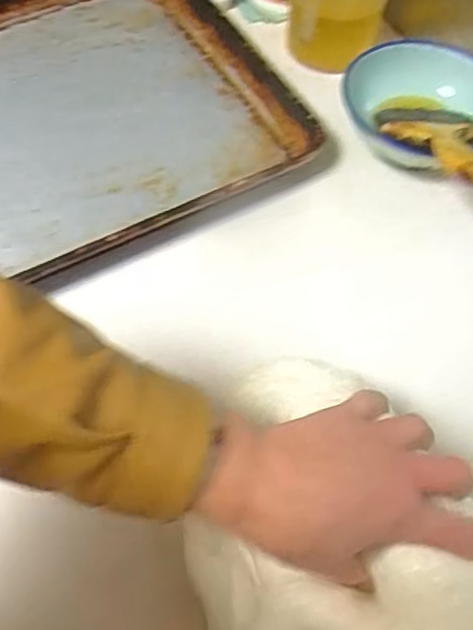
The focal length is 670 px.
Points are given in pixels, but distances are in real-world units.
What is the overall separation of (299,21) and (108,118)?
0.23 meters

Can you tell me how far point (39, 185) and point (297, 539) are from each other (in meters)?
0.47

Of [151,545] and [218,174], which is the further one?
[218,174]

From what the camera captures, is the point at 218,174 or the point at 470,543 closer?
the point at 470,543

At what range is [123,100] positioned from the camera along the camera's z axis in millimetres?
732

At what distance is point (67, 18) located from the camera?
796mm

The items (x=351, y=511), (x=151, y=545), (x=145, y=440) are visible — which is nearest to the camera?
(x=145, y=440)

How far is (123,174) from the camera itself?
0.68 meters

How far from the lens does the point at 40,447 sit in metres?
0.28

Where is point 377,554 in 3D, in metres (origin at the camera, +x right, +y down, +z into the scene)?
(0.073, 0.125, 0.357)

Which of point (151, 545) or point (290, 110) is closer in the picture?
point (151, 545)

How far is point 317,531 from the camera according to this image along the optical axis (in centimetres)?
32.3

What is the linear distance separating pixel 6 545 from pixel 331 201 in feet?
1.37

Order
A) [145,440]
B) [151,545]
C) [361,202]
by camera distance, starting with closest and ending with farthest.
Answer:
[145,440] → [151,545] → [361,202]

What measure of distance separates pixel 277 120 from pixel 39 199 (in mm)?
264

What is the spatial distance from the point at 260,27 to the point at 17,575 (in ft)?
2.16

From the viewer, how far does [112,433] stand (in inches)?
11.13

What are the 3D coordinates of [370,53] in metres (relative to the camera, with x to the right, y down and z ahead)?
(0.136, -0.267, 0.677)

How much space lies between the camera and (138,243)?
63.8 centimetres

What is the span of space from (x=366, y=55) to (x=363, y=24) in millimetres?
76

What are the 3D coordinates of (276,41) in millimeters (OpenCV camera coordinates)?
(49, -336, 809)

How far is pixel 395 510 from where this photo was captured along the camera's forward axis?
0.34 meters

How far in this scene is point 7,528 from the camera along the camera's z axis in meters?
0.48
